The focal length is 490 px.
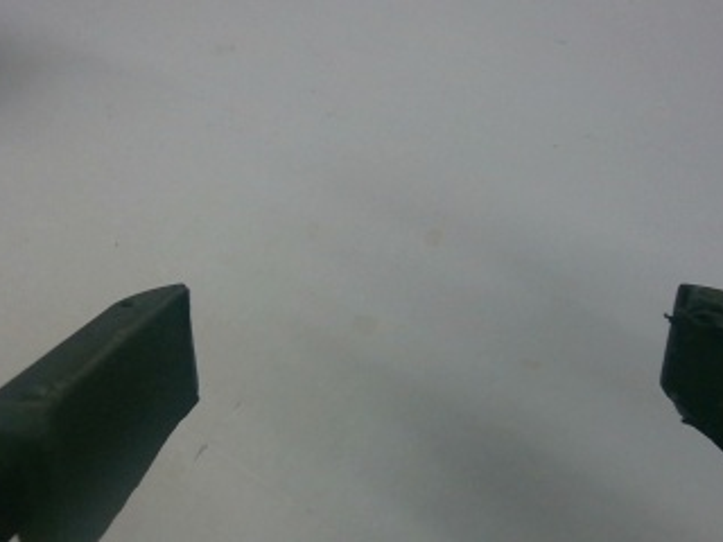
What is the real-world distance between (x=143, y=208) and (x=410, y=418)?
0.143 meters

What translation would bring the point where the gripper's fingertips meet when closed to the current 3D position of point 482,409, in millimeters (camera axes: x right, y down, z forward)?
(26, 39, 47)

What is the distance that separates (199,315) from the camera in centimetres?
18.9

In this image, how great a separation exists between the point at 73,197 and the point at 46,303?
5.1 centimetres

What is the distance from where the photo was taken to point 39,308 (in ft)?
0.656

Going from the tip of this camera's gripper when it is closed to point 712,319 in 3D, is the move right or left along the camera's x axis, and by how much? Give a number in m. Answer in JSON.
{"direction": "right", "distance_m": 0.043}

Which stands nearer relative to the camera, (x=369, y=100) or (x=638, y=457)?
(x=638, y=457)

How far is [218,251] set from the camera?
0.655 ft

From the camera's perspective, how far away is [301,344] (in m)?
0.178

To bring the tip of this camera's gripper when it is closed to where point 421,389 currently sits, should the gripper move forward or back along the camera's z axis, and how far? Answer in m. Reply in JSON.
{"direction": "forward", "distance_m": 0.053}

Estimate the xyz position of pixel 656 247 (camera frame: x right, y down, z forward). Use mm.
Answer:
(108, -9, 174)

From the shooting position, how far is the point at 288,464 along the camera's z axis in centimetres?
16.1

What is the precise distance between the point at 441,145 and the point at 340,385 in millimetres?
108

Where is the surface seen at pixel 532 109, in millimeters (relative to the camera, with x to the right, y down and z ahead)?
(74, -70, 208)

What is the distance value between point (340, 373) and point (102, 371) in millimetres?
109

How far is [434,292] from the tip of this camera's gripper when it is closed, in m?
0.069

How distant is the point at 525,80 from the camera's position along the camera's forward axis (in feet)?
0.709

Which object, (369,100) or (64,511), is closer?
(64,511)

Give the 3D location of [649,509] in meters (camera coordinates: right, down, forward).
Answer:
(0.085, 0.070, 0.141)

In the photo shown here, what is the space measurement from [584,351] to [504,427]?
0.038 m

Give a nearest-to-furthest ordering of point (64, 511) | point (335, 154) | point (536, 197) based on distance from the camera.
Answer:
point (64, 511) < point (536, 197) < point (335, 154)

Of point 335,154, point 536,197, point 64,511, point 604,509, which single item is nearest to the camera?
point 64,511

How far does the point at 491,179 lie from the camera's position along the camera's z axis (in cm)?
19.6

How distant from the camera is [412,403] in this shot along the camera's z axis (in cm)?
16.3

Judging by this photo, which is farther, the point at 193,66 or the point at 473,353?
the point at 193,66

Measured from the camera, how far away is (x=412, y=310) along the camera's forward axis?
177mm

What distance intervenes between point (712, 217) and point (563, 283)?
6.2 cm
